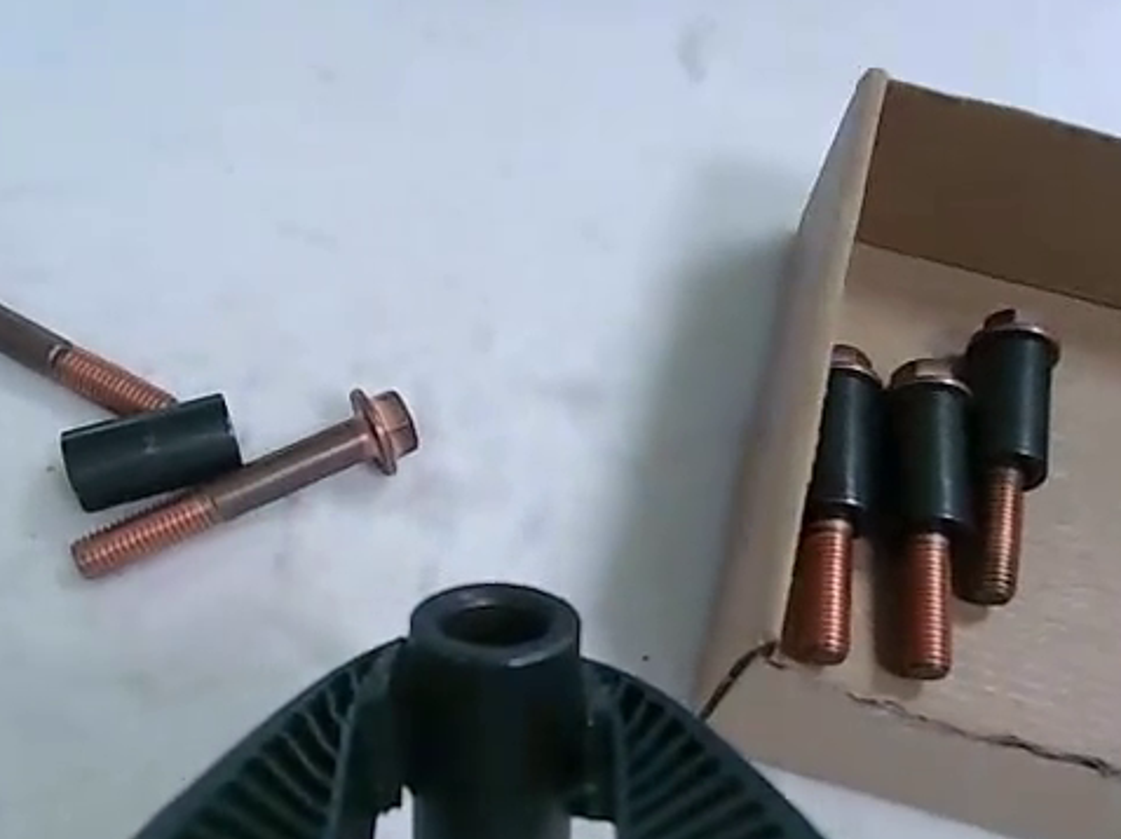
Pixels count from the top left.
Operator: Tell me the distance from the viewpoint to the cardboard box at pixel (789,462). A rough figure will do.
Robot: 19 cm.
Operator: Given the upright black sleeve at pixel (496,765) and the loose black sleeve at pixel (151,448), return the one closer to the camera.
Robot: The upright black sleeve.
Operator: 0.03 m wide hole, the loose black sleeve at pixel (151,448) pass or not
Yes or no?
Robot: Yes.
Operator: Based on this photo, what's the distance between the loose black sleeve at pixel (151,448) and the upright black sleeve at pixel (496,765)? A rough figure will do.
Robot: 13 cm.
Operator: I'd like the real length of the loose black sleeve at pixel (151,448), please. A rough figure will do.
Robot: 3 cm.
